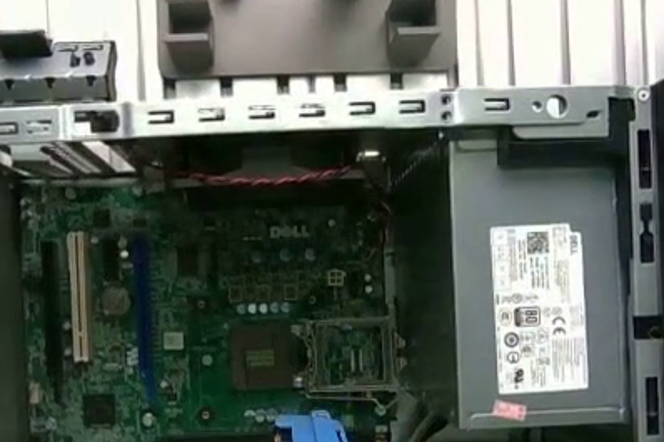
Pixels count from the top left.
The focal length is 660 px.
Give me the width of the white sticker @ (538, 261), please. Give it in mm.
Around 42 millimeters.
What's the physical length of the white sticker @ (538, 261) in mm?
Around 78 millimeters.
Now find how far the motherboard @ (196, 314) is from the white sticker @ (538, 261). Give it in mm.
Around 227 millimeters.
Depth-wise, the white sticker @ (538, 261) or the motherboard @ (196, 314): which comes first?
The white sticker.
